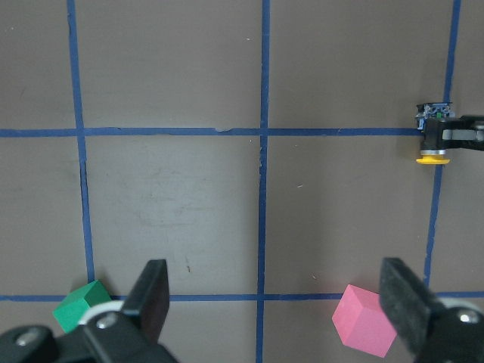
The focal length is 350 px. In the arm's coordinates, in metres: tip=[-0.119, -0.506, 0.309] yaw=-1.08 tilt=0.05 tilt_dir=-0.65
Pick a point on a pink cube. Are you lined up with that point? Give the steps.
Pink cube: pixel (364, 327)
Spot straight below the gripper: (251, 165)
Offset right in the image ≈ 0.137 m
Offset up in the image ≈ -0.201 m
Image right, in the arm's axes = (cos(yaw), sin(yaw)) = (cos(-1.08), sin(-1.08)) = (0.471, -0.882)
Image up, in the arm's axes = (-sin(yaw), cos(yaw)) = (0.882, 0.471)
Move = offset right × image right + offset up × image up = 0.137 × (0.471, -0.882) + (-0.201) × (0.882, 0.471) = (-0.113, -0.216) m
Goal = tip + move = (-0.119, -0.506) + (-0.113, -0.216) = (-0.232, -0.722) m
Distance to move = √((-0.113)² + (-0.216)²) = 0.244 m
Lined up (within 0.02 m)? 0.244 ≥ 0.02, so no
